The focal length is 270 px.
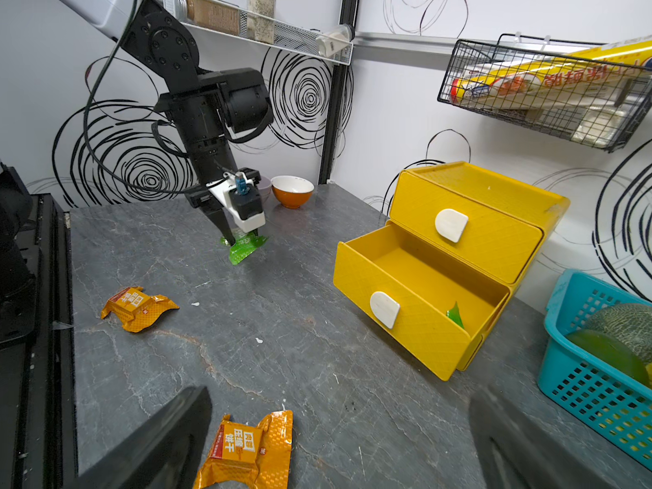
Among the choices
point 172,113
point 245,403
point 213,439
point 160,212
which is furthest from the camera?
point 160,212

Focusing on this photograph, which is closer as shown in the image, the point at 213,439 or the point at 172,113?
the point at 213,439

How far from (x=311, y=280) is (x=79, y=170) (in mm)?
562

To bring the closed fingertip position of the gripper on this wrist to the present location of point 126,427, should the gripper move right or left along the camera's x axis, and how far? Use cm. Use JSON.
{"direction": "left", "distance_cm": 20.2}

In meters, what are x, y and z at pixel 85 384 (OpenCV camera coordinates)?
(-0.258, 0.141, 0.308)

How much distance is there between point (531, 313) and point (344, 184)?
66.1 centimetres

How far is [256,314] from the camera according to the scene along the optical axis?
423 mm

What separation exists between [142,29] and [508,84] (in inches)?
18.76

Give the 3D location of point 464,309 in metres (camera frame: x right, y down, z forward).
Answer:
(0.197, 0.085, 0.378)

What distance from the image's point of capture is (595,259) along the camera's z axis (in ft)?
1.60

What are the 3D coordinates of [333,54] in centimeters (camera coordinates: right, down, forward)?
(2.3, -48.4, 74.1)

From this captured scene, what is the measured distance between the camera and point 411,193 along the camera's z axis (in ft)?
1.24

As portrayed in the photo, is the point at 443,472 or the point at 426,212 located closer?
the point at 443,472

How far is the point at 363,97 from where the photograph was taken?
86.0 centimetres

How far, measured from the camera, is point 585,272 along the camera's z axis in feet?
1.65

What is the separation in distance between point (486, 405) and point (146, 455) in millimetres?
95

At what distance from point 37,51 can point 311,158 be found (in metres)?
0.66

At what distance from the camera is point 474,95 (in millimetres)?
434

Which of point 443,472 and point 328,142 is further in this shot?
point 328,142

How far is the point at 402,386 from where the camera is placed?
0.36 meters

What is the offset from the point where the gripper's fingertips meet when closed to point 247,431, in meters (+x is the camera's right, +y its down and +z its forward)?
(-0.081, 0.121, 0.178)

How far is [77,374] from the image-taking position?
315 millimetres

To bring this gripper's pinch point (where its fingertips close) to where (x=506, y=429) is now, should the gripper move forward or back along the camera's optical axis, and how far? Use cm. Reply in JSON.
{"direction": "back", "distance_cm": 2.2}

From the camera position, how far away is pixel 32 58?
0.52 meters

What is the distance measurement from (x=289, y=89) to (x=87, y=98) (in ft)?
1.56

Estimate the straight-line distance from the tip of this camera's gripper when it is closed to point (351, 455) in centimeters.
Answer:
24.5

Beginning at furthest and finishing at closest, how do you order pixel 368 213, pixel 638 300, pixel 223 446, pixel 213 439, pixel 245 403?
pixel 368 213 > pixel 638 300 > pixel 245 403 > pixel 213 439 > pixel 223 446
